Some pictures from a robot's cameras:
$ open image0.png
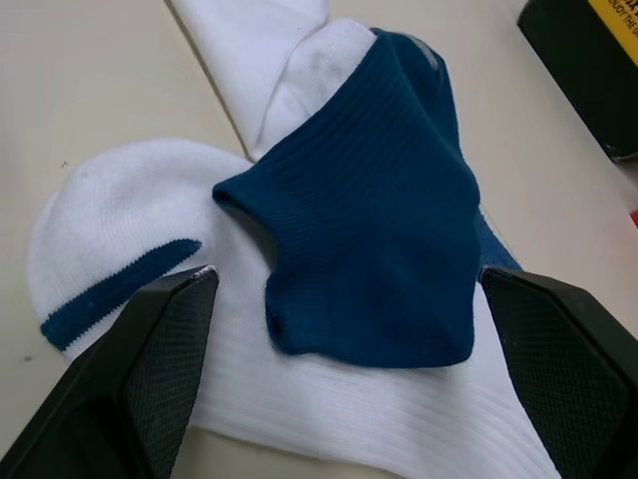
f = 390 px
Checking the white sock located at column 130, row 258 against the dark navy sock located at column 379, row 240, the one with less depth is the white sock.
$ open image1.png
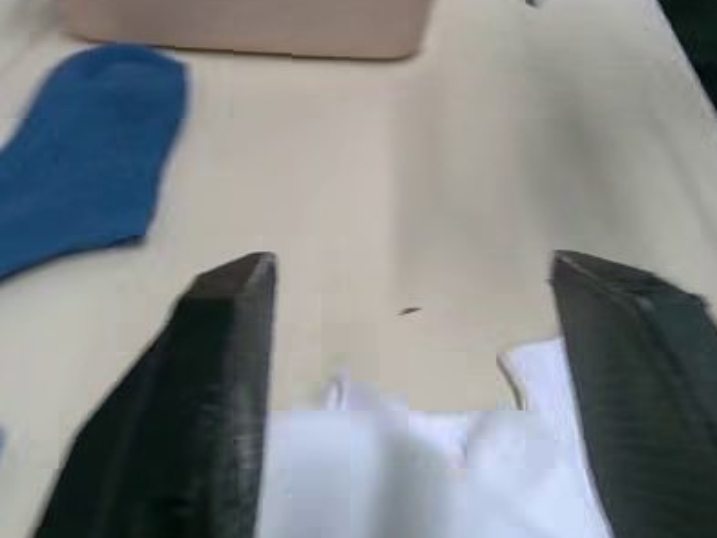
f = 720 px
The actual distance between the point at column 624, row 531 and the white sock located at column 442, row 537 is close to 13.9 cm.
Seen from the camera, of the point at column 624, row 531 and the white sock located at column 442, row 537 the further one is the white sock located at column 442, row 537.
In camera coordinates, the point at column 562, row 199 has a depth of 32.8 cm.
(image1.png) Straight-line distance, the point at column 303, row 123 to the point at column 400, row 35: 8.0 cm.
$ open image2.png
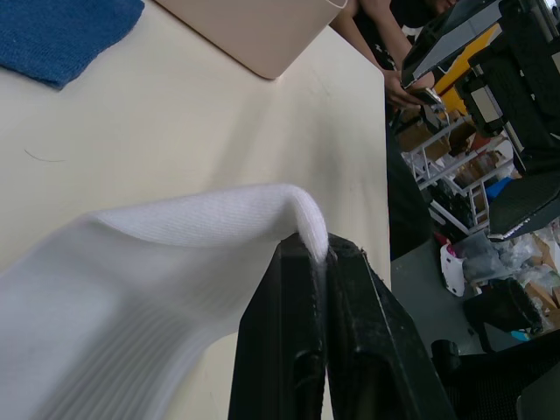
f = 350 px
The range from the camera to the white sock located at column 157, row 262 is 12.3 cm.
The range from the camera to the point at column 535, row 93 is 18.1 cm.
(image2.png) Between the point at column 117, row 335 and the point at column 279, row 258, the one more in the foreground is the point at column 279, row 258.
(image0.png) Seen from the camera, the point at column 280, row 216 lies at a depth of 11.8 cm.
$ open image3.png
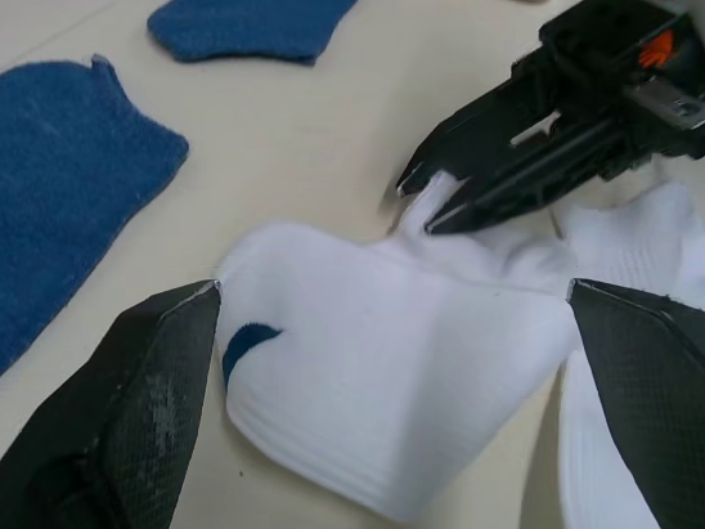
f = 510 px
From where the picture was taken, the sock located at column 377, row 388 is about 16.1 cm away.
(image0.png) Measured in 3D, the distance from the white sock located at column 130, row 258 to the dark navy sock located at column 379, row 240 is 7.4 cm.
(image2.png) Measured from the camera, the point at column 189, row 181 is 22.4 cm away.
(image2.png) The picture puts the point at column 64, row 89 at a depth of 20.5 cm.
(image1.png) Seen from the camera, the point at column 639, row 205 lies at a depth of 32.9 cm.
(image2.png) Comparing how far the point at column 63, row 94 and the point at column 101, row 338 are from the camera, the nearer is the point at column 101, row 338.
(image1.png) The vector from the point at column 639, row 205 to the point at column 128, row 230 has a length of 22.6 cm.
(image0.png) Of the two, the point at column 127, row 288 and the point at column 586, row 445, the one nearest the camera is the point at column 586, row 445.
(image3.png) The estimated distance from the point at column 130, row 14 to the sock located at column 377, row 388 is 25.3 cm.
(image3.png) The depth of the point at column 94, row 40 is 25.8 cm.
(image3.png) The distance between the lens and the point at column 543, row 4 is 37.0 cm.
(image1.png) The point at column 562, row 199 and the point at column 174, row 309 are 27.8 cm apart.
